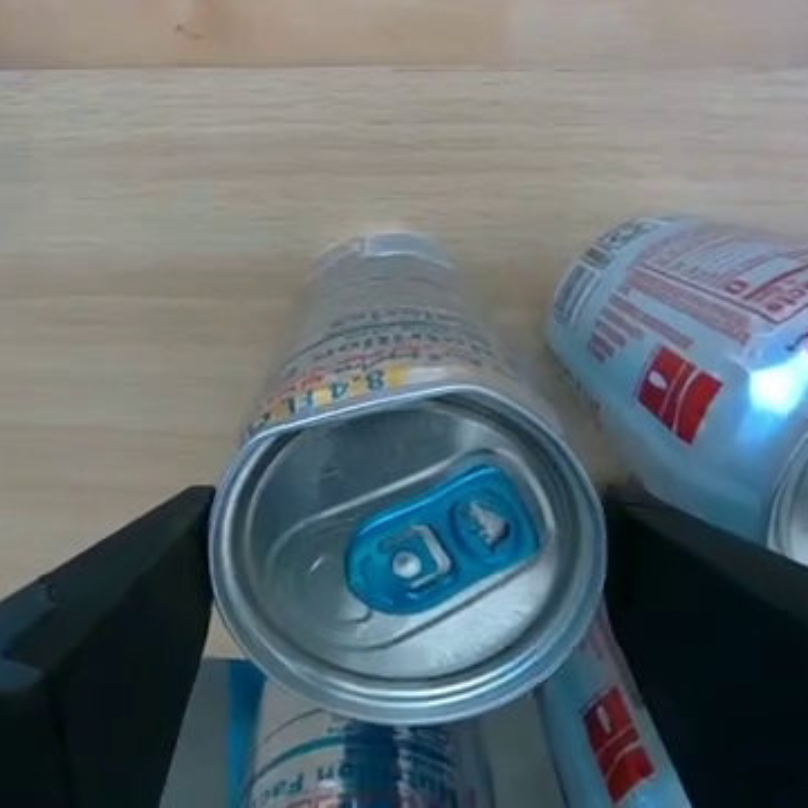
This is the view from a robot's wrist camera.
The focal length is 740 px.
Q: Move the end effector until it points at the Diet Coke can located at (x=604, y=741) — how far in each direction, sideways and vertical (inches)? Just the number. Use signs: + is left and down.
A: (-1.7, +2.5)
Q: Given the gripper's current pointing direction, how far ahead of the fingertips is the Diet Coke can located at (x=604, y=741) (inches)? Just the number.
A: 0.9
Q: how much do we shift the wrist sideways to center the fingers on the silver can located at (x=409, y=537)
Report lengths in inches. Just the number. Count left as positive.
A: +0.1
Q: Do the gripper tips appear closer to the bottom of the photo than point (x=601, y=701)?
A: no
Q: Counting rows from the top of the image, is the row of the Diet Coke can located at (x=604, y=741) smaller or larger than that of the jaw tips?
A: larger
